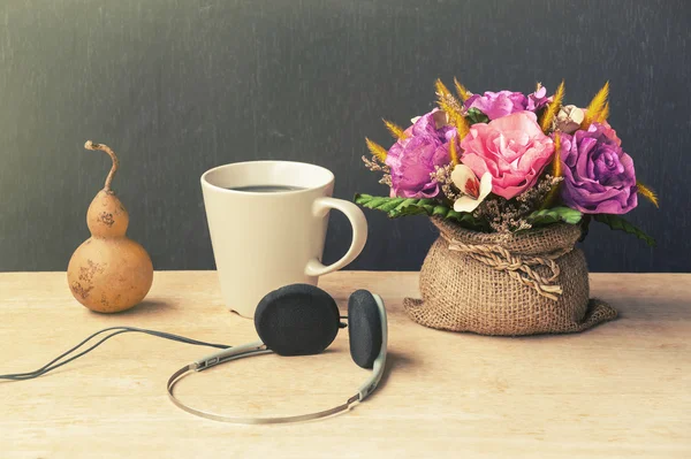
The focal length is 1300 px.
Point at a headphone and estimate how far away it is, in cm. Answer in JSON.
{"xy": [305, 337], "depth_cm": 82.1}
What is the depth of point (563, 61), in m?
1.042
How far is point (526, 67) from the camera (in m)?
1.043
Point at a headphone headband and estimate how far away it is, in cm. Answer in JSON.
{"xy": [263, 350], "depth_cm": 83.4}
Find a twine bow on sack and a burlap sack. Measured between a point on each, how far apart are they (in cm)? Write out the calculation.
Twine bow on sack: pixel (517, 265), depth: about 83.3 cm
Burlap sack: pixel (507, 283), depth: about 84.1 cm
Difference in the image plane: about 1.3 cm
Depth difference = 84.1 - 83.3 = 0.8 cm
Distance = sqrt(difference in the image plane^2 + depth difference^2) = sqrt(1.3^2 + 0.8^2) = 1.5 cm
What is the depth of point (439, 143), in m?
0.847
